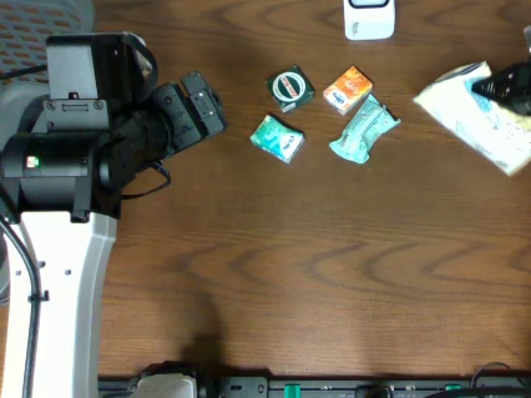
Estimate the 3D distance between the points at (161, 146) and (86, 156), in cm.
14.9
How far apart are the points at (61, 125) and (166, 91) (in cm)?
13.0
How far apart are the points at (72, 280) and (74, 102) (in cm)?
14.4
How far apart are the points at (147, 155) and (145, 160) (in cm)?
0.6
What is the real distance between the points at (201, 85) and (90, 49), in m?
0.157
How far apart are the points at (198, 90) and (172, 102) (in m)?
0.033
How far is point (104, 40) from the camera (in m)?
0.463
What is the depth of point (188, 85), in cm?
59.3
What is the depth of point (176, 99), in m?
0.570
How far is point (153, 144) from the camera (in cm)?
54.0
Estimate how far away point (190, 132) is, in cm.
57.8
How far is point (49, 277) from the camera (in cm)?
39.4
